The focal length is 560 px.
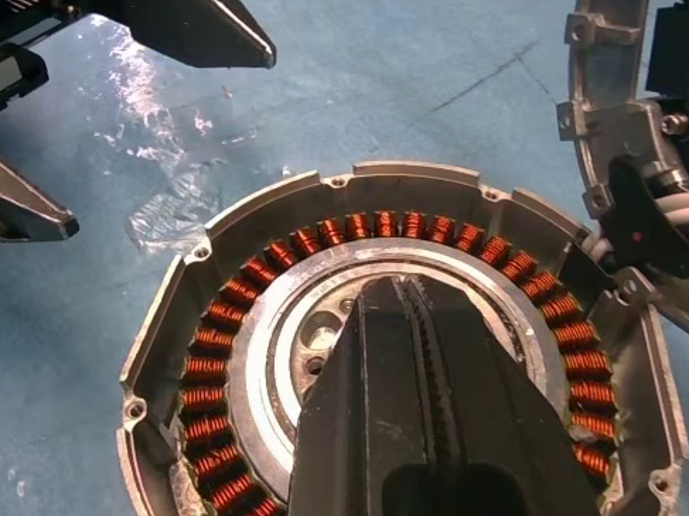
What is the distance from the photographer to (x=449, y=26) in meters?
0.226

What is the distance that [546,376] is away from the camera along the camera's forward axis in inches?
4.00

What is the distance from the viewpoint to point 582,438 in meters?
0.094

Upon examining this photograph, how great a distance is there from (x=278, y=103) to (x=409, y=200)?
0.090m

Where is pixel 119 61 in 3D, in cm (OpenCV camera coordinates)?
(-9.1, -8.0, 22.1)

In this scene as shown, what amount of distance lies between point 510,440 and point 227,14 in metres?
0.126

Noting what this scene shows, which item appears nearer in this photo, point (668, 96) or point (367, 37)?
point (668, 96)

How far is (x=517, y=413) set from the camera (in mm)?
66

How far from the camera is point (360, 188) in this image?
0.128 metres

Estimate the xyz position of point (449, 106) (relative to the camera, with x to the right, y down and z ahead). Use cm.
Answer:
(3.7, -5.3, 19.3)

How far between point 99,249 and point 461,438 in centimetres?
13.1

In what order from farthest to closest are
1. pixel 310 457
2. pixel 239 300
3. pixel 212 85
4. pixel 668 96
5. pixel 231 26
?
pixel 212 85 > pixel 231 26 > pixel 239 300 > pixel 668 96 > pixel 310 457

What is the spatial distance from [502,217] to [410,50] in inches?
4.64

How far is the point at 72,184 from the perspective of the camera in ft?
0.580

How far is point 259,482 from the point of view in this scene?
0.307 feet

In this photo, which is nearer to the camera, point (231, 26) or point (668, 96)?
point (668, 96)

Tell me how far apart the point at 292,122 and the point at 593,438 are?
138 millimetres

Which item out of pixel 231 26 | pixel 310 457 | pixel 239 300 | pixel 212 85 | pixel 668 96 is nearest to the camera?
pixel 310 457

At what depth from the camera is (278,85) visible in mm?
205

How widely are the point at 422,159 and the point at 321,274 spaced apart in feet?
0.249

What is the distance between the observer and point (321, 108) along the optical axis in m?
0.196

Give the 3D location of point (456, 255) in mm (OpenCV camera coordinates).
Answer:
(24, -1, 119)

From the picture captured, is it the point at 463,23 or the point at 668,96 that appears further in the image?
the point at 463,23
